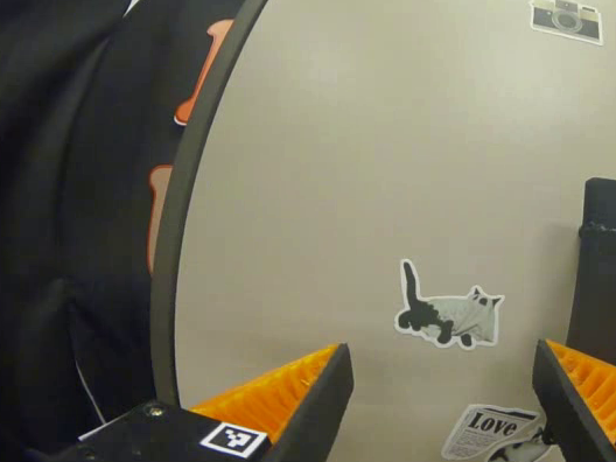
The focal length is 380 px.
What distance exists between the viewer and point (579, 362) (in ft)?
0.342

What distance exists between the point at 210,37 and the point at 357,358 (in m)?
0.856

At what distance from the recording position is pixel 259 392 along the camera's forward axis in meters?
0.119

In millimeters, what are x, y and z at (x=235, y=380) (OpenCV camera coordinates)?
(-52, 103, 211)

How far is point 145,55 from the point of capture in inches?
30.90

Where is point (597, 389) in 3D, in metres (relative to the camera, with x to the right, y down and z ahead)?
(0.085, 0.066, 0.085)

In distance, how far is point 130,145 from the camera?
2.528 ft

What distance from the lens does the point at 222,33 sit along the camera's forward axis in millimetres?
760

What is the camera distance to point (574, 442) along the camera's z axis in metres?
0.075

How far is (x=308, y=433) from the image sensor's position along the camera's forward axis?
0.105m

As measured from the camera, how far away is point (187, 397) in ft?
0.721
